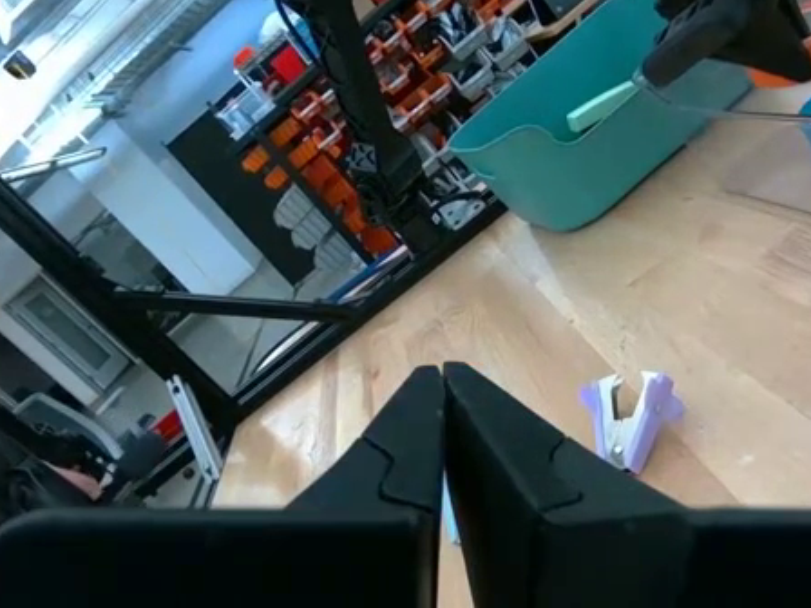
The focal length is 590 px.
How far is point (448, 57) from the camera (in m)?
2.245
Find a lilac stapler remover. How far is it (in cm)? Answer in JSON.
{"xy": [625, 435], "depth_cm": 30.2}
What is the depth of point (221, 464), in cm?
72.2
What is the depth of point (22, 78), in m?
4.087
